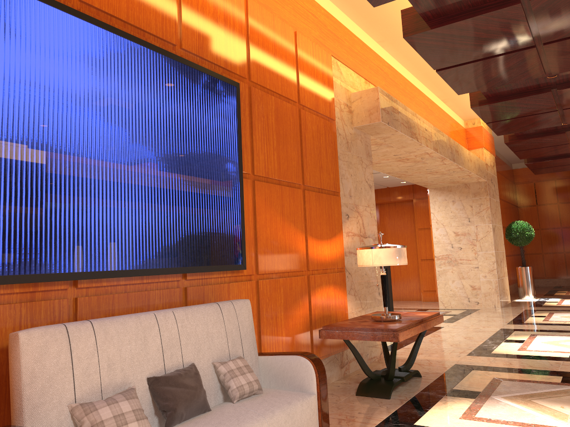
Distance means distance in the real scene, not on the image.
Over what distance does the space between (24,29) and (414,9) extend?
11.8ft

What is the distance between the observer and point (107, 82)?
281cm

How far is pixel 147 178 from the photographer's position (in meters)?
2.97

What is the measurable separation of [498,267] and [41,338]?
10436mm

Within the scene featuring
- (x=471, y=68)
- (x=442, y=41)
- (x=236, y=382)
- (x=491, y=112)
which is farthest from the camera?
(x=491, y=112)

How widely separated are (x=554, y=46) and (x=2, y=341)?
5514mm

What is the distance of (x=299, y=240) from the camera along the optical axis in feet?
14.7

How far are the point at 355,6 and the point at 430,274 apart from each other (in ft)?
27.8

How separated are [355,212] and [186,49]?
293cm

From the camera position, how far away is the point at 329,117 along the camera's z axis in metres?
5.30

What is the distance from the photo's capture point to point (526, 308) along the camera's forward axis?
33.5 feet

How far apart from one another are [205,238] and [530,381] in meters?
3.28

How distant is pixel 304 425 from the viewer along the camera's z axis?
2.83 meters

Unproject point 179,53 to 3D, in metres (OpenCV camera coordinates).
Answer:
(-0.74, -0.98, 3.45)

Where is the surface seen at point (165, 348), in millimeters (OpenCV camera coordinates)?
(-637, 822, 2619)

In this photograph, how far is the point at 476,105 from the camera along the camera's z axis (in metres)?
7.18

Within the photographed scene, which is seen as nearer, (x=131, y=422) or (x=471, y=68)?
(x=131, y=422)

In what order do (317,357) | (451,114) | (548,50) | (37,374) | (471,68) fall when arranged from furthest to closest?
(451,114)
(471,68)
(548,50)
(317,357)
(37,374)

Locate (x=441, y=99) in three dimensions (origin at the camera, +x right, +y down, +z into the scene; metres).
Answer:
(3.06, -1.84, 9.63)

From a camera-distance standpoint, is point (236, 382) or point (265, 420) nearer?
point (265, 420)

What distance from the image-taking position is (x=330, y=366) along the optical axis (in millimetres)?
4784

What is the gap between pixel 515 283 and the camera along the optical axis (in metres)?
14.7

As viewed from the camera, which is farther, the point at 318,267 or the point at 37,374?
the point at 318,267
